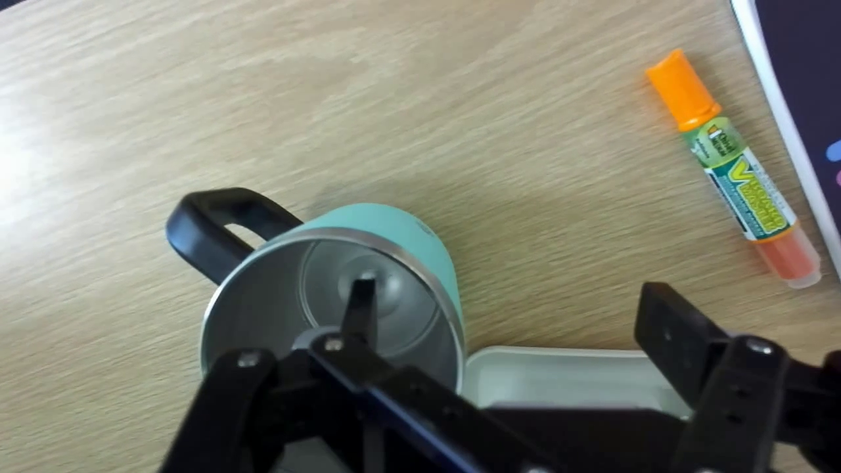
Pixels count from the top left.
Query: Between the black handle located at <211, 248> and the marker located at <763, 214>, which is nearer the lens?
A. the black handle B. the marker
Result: A.
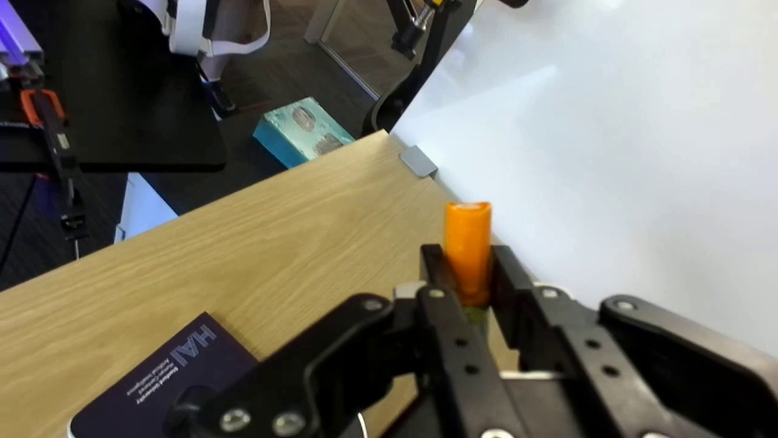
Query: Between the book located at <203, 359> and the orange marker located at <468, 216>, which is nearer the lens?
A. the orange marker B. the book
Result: A.
